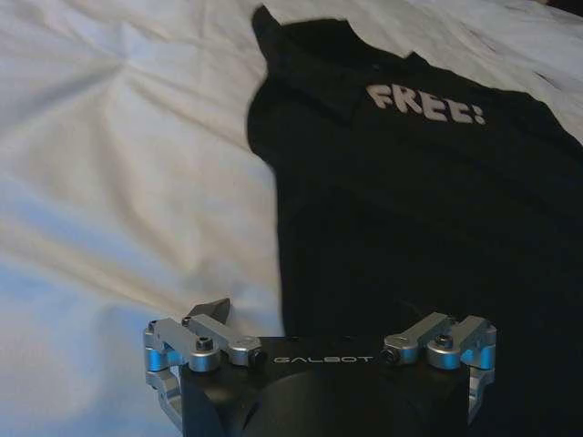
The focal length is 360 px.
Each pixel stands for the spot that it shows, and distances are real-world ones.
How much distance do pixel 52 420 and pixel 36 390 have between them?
17mm

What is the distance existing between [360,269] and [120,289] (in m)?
0.156

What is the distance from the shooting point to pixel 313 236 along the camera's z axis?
27.0 cm

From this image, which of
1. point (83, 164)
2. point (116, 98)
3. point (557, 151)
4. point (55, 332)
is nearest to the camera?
point (55, 332)

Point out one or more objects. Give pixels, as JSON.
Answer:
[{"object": "shirt", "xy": [419, 209]}]

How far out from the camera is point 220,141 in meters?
0.323

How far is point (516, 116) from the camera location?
0.509 m

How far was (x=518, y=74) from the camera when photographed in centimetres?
80.3

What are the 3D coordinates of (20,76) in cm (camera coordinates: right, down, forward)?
(-24.6, -13.2, 32.1)

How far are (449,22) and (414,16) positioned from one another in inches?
8.23

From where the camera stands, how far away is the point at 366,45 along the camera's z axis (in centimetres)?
58.6

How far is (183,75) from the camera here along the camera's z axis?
0.386 meters

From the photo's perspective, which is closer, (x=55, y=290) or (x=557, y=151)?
(x=55, y=290)

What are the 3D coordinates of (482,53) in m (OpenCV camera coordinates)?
(0.479, -0.432, 0.904)

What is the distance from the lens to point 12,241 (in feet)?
0.681

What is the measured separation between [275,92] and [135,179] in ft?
0.694

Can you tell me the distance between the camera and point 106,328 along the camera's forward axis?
0.191m
